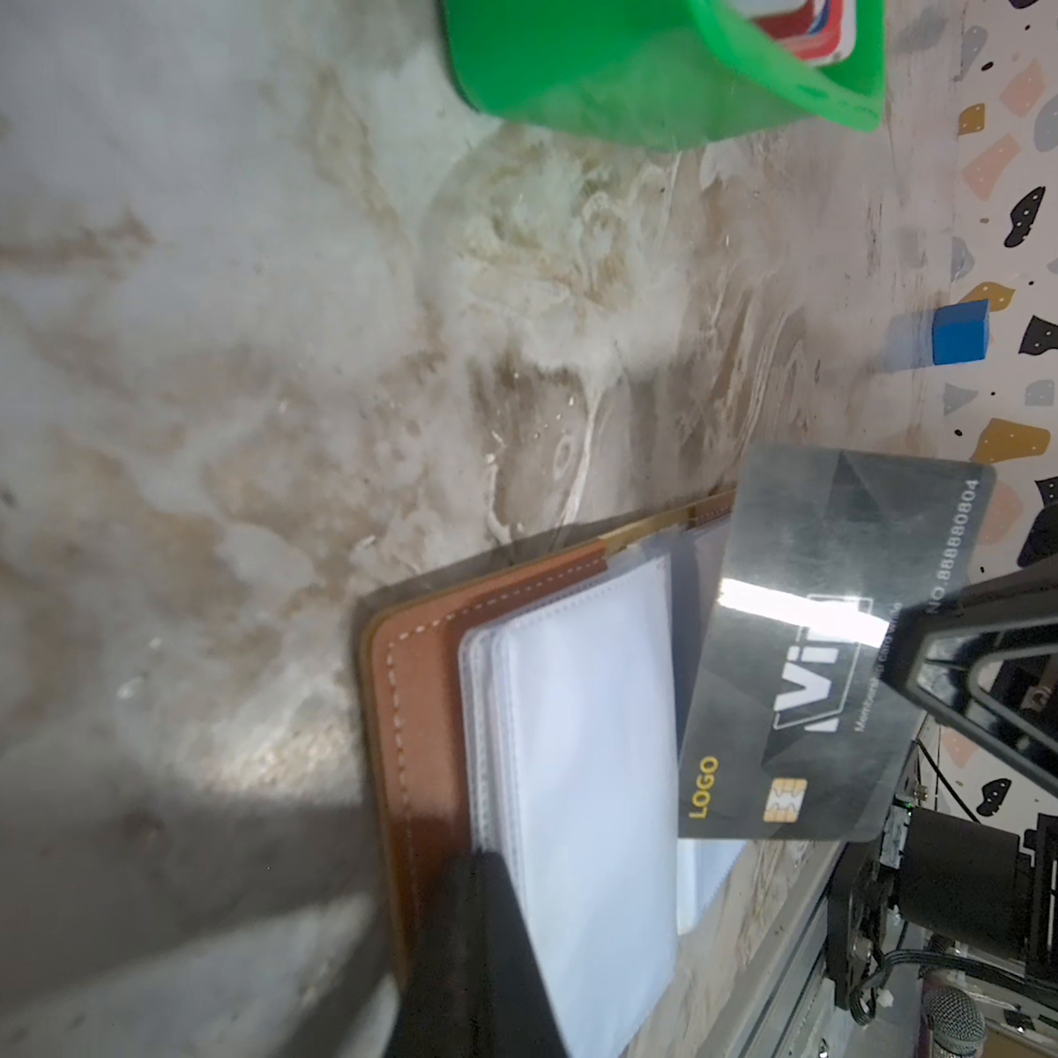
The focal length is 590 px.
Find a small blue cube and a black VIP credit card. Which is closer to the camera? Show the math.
Small blue cube: at (961, 321), depth ≈ 42.7 cm
Black VIP credit card: at (849, 526), depth ≈ 12.0 cm
Depths: 12.0 < 42.7
Closer to the camera: black VIP credit card
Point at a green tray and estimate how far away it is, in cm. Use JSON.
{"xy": [667, 75], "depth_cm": 8.3}
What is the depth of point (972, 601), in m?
0.127
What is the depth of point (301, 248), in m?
0.075
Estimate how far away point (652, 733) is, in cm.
12.8
